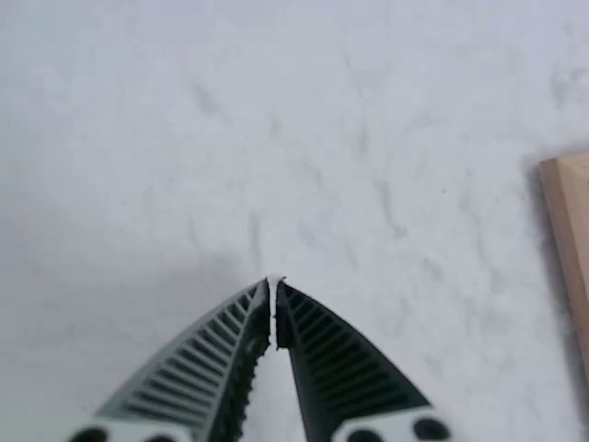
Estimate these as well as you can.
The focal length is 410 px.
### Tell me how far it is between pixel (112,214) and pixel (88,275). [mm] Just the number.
21

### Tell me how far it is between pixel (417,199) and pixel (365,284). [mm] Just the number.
33

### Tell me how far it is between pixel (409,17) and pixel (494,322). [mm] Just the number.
106

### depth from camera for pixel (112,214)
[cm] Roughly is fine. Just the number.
13

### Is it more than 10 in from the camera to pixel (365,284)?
No.

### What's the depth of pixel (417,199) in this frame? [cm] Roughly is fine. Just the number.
14

